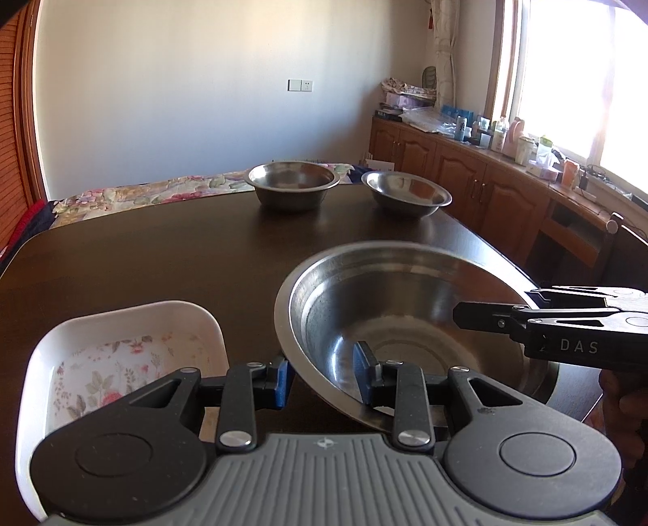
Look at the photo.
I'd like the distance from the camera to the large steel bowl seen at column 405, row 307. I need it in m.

The camera is separated from the large steel bowl seen at column 405, row 307 by 0.218 m.

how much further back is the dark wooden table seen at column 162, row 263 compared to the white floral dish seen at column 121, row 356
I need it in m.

Relative to the white floral dish seen at column 121, row 356, the dark wooden table seen at column 162, row 263 is further back by 0.107 m.

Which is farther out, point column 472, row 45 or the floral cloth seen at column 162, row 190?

Depth comparison of point column 472, row 45 and the floral cloth seen at column 162, row 190: the farther is point column 472, row 45.

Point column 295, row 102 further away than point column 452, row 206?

yes

